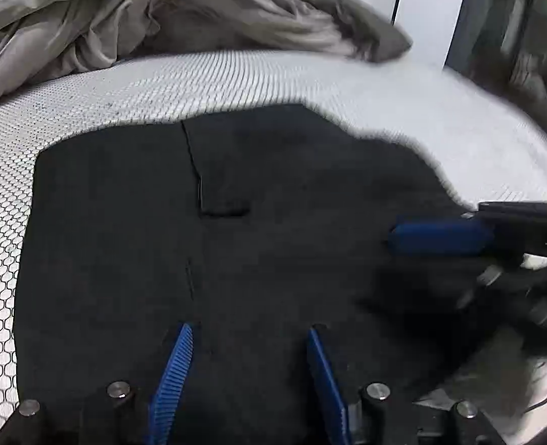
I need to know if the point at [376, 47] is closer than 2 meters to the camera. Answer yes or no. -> Yes
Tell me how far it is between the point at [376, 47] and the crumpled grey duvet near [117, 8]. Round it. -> 0.66 meters
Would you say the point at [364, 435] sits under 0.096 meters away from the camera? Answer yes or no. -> Yes
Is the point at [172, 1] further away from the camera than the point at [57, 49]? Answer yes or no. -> Yes
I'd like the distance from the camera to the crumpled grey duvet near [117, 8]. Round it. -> 0.46 meters
